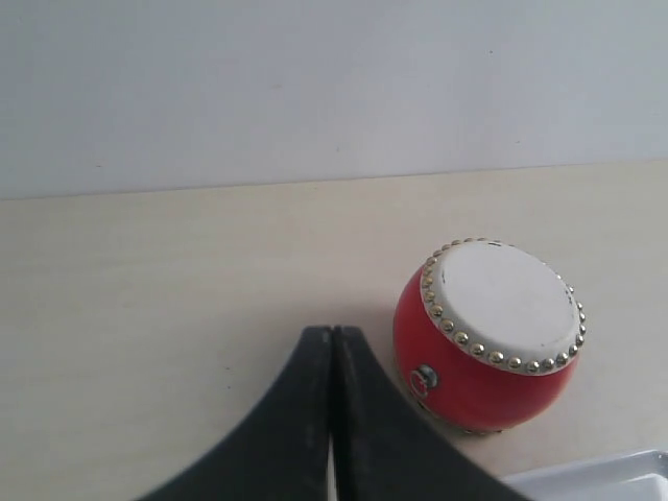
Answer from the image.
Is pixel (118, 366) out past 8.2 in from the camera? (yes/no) yes
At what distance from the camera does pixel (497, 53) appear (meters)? 0.605
